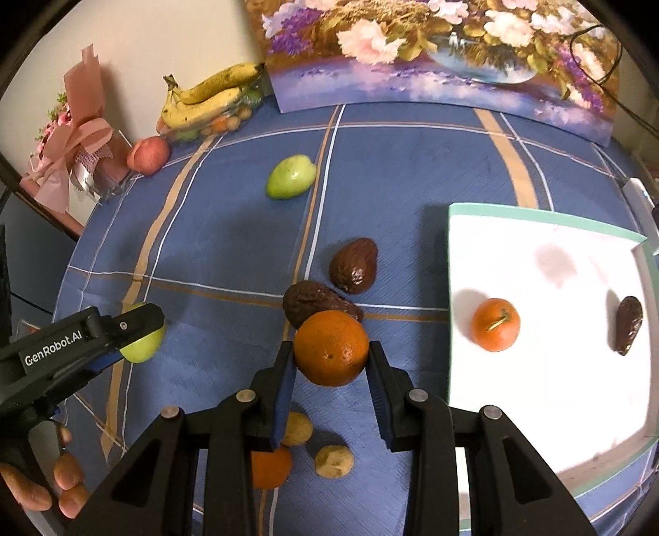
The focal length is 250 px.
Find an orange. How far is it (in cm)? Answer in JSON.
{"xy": [330, 345], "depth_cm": 10.4}
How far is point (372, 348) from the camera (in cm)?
11.0
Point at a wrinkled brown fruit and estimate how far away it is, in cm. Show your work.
Location: (353, 266)
Opposite edges: (352, 293), (354, 241)
Span in pixels = sqrt((354 - 352)^2 + (293 - 241)^2) = 52 px
Physical span ≈ 3.8 cm
Distance = focal length * physical span / span in pixels = 250 * 3.8 / 52 = 18.3 cm
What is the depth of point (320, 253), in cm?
20.9
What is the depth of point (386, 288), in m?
0.185
